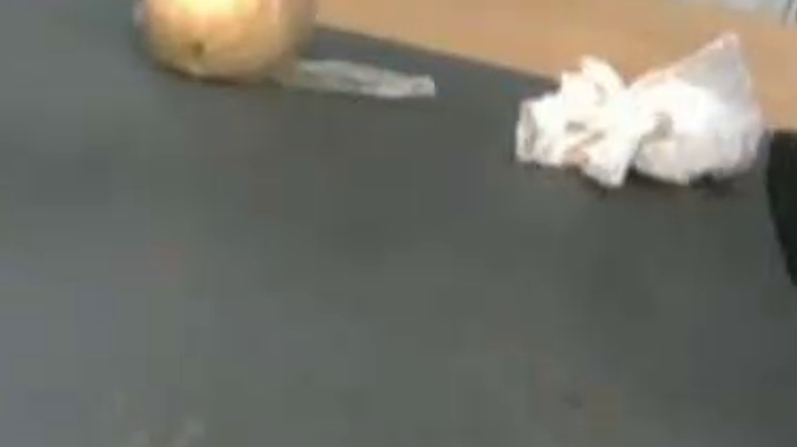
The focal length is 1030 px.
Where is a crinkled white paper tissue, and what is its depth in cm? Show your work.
Pixel: (681, 121)
Edge pixels: (515, 144), (755, 100)
Size in pixels = √((755 − 515)² + (144 − 100)²) = 244 px
True size ≈ 11.4 cm
Distance = focal length × true size / size in pixels = 1030 × 11.4 / 244 = 48.1 cm
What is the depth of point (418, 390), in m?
0.324
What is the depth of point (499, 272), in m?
0.390
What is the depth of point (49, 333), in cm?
33.1
